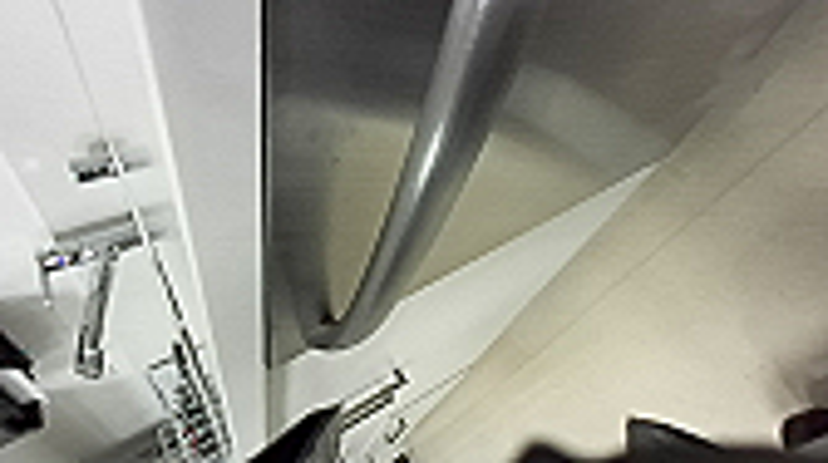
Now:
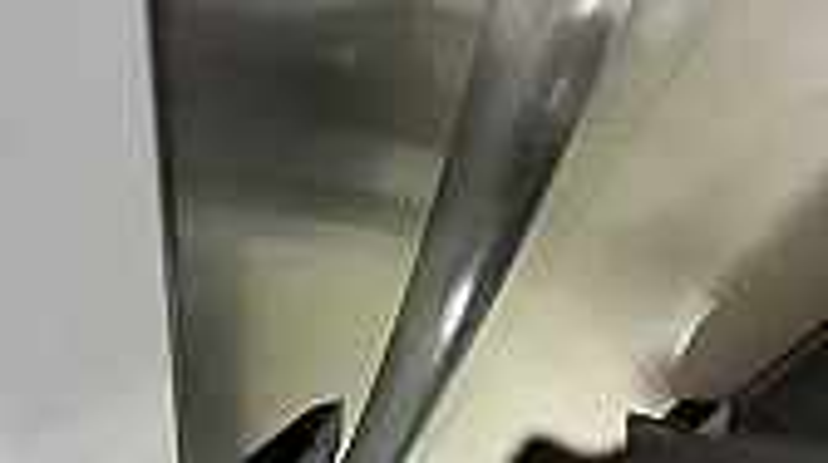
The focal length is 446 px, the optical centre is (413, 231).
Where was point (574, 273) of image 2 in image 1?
[727, 232]
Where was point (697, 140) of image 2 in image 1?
out of view
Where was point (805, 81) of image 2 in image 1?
out of view
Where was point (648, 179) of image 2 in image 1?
out of view
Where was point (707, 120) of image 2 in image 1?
out of view
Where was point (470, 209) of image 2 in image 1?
out of view
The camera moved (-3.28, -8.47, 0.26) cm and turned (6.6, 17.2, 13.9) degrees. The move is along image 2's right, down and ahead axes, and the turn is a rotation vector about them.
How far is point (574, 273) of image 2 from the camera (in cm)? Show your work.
Same point in image 1: (727, 232)
Lens distortion: small
Without the rotation = (727, 232) rotated by (-6.6, -17.2, -13.9) degrees = (556, 229)
Disparity in y = 229 - 273 = -44 px
Pixels from centre = 229 - 231 = -2 px
Depth = (focal length * move down - pixels from centre * move ahead) / disparity = (446 * (-8.47) - (-2) * 0.26) / (-44) = (-3777.62 - (-0.52)) / (-44) = -3777.1 / (-44) = 85.8 cm
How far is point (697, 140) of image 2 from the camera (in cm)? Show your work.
Same point in image 1: out of view, so can't triangulate
Estimated depth ≈ 73.8 cm
